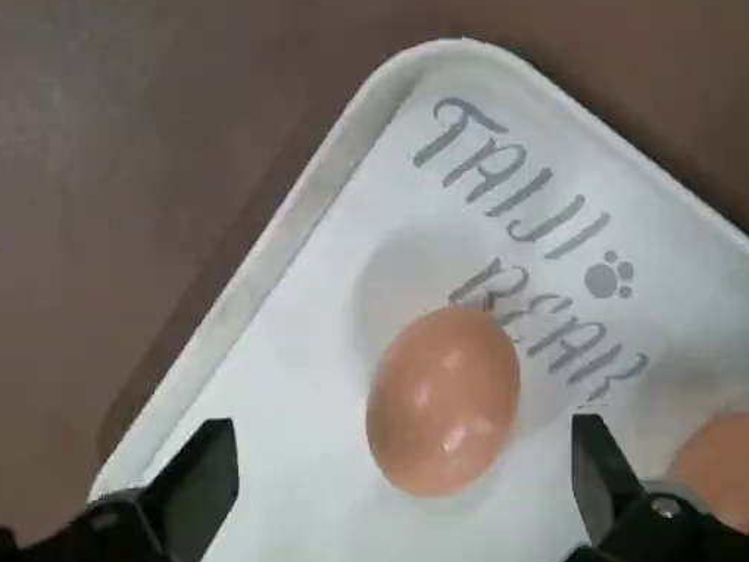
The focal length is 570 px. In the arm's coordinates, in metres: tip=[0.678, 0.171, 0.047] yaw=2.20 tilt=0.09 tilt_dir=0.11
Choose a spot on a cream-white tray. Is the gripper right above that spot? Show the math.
Cream-white tray: pixel (336, 205)
Spot straight below the gripper: (409, 419)
Error right in the image ≈ -0.025 m
Error up in the image ≈ 0.054 m
Image right, in the arm's axes = (cos(yaw), sin(yaw)) = (cos(2.20), sin(2.20)) = (-0.589, 0.808)
Image up, in the arm's axes = (-sin(yaw), cos(yaw)) = (-0.808, -0.589)
Move = error right × image right + error up × image up = -0.025 × (-0.589, 0.808) + 0.054 × (-0.808, -0.589) = (-0.029, -0.052) m
New position = tip + move = (0.678, 0.171) + (-0.029, -0.052) = (0.649, 0.119) m
Length of the move = √((-0.029)² + (-0.052)²) = 0.060 m
Lined up (within 0.02 m)? 0.060 ≥ 0.02, so no
